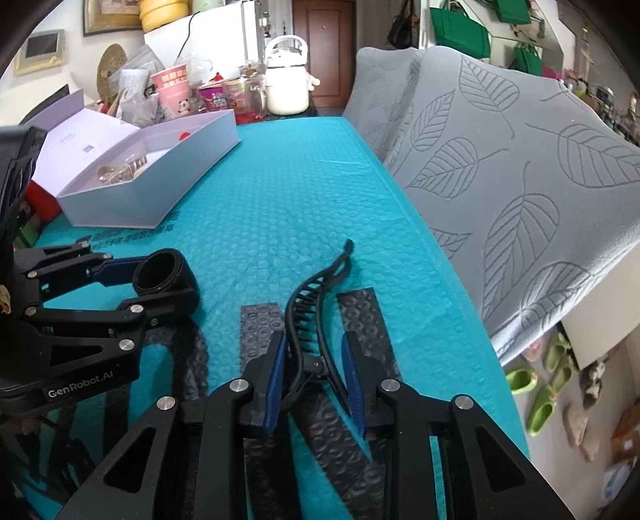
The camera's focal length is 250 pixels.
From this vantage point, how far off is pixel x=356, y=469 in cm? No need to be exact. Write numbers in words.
Nine centimetres
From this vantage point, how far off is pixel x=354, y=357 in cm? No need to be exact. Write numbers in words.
Nine centimetres
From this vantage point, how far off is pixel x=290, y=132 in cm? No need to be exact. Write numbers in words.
Thirty-four centimetres
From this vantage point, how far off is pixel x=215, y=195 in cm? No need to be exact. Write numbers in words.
Twenty-four centimetres
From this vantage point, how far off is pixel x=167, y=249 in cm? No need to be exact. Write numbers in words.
Fifteen centimetres
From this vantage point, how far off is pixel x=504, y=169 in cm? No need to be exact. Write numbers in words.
Twenty-two centimetres
